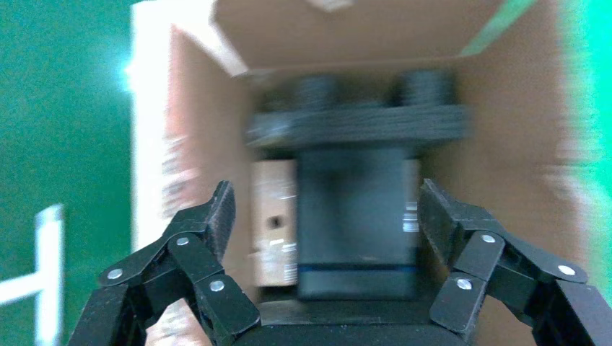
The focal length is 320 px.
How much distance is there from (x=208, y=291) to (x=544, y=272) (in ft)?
0.330

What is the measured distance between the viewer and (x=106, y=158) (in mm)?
412

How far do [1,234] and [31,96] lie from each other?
7.36 inches

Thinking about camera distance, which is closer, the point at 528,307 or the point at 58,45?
the point at 528,307

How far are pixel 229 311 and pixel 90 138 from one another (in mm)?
435

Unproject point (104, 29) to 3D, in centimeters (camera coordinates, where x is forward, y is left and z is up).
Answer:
(41.2, 26.8, 19.6)

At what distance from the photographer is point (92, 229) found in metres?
0.409

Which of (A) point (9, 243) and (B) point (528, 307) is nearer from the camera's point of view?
(B) point (528, 307)

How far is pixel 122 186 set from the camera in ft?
1.351

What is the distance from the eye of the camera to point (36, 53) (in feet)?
1.362

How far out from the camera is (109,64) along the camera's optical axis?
0.412 meters

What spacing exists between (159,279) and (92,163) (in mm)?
394

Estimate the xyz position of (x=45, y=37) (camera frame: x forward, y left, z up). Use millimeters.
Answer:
(415, 348, 186)

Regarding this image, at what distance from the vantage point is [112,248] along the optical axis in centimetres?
40.9

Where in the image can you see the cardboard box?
(273, 220)

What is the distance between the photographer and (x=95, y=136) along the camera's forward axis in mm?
413

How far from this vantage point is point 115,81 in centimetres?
41.2

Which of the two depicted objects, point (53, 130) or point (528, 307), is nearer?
point (528, 307)
